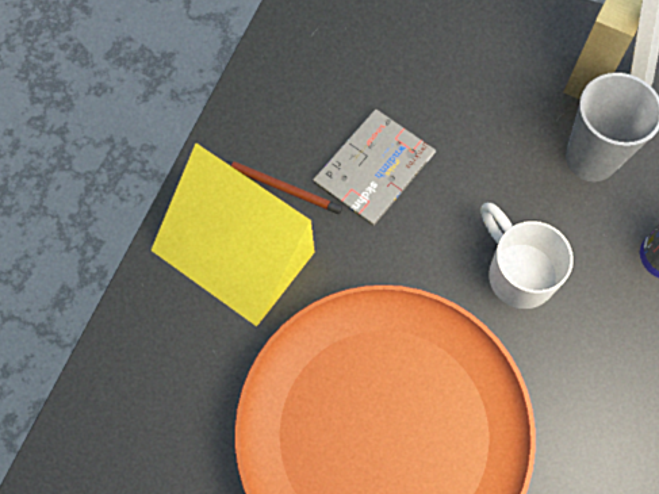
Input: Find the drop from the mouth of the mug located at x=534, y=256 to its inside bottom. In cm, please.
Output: 5.8 cm
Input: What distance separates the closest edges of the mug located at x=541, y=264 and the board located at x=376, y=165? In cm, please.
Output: 8.6 cm
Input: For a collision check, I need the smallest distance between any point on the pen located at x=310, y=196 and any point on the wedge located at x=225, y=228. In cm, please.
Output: 2.2 cm
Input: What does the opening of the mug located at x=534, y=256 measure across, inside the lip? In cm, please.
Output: 7.0 cm
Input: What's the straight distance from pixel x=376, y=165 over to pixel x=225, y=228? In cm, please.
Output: 18.2 cm
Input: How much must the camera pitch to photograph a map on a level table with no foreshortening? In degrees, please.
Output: 20°
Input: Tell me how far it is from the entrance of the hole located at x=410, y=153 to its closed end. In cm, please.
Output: 0.5 cm
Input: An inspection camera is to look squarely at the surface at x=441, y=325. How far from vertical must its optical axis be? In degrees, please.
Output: 29°
